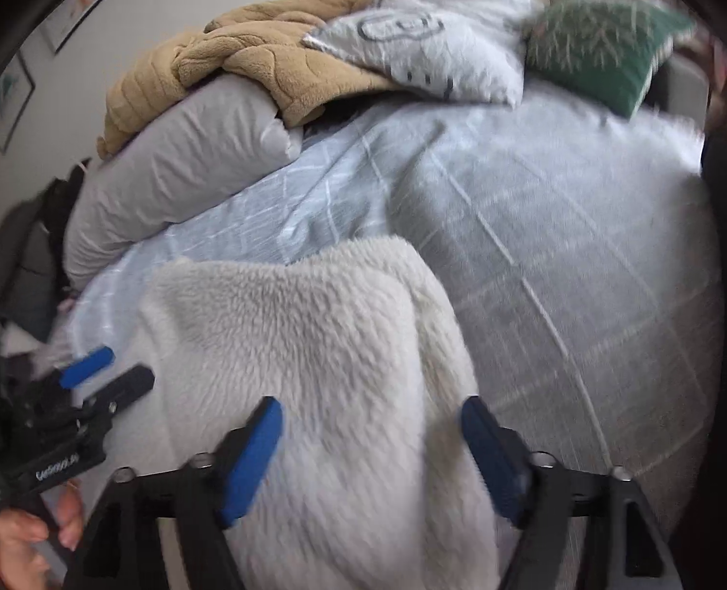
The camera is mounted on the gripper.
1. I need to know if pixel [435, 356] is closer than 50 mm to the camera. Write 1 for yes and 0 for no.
0
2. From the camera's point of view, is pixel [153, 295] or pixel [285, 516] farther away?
pixel [153, 295]
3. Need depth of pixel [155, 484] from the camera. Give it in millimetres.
59
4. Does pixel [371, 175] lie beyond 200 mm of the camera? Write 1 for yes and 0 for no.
1
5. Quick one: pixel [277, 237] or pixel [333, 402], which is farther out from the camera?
pixel [277, 237]
